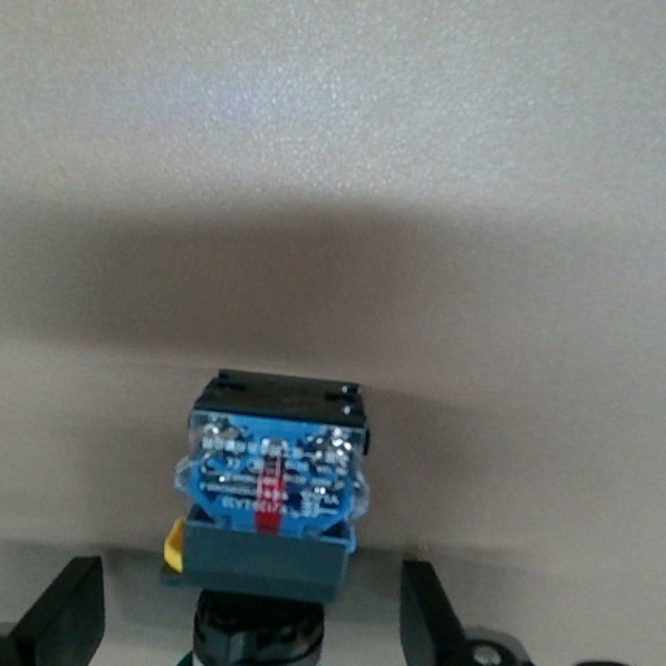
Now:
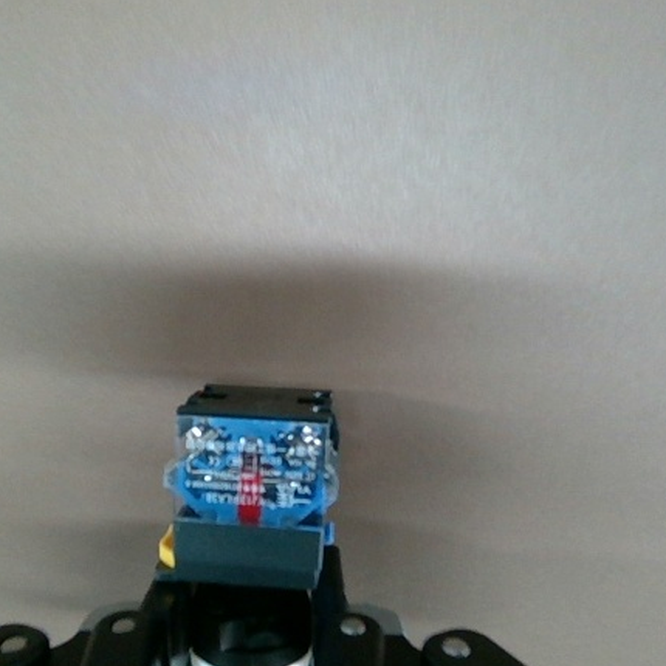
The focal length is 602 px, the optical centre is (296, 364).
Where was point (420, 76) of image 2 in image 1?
out of view
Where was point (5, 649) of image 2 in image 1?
on the gripper
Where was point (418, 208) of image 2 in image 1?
[417, 30]
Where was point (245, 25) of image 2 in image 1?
out of view
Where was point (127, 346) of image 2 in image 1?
[42, 225]
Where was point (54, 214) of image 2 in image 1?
out of view
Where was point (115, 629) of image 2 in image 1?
on the gripper
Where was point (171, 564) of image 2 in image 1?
on the gripper
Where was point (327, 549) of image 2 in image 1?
on the gripper
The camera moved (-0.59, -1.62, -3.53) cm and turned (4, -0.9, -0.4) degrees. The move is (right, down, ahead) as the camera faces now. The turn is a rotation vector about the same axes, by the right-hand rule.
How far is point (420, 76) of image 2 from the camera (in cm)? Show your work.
Match in image 1: out of view, so can't triangulate
Depth by eye ≈ 14.9 cm
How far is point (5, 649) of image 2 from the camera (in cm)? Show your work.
Match in image 1: it moves with the camera, so can't triangulate
Depth by eye ≈ 10.8 cm
